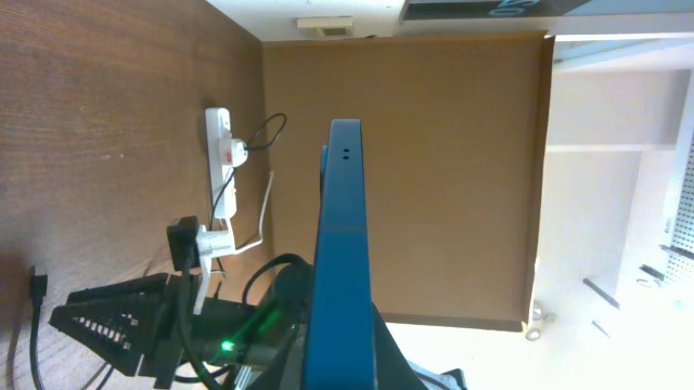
Measured in 3D, the distance from the point at (495, 369) to the point at (421, 234) is 99 in.
The distance from the camera to the point at (421, 234) is 41 in.
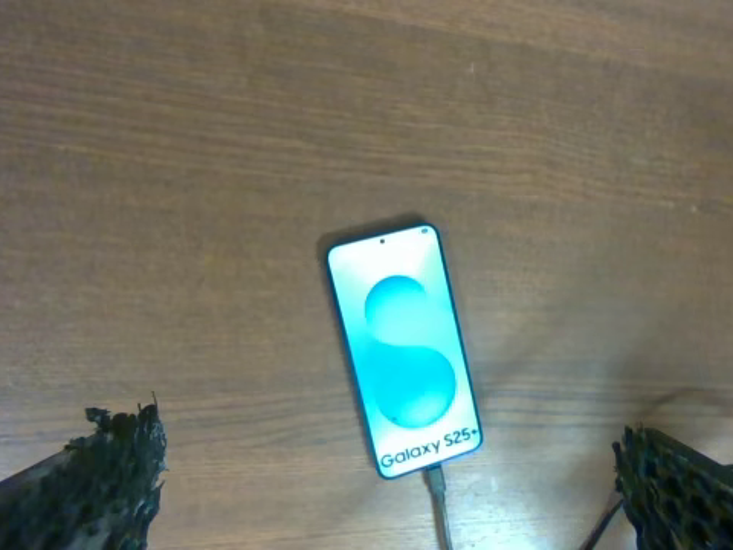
Measured in 3D, the distance from the point at (235, 373) to the point at (597, 495) is 11 in.
The distance from the camera to the point at (597, 495) is 14 in.
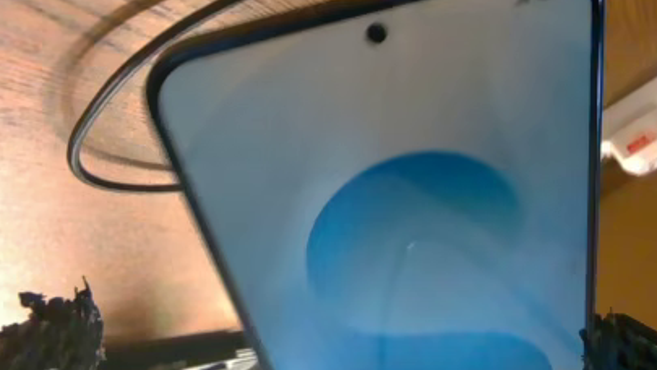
Measured in 3D, the distance from the point at (237, 278) to the point at (281, 47) is 2 in.
The distance from the camera to the point at (18, 117) is 8 in.
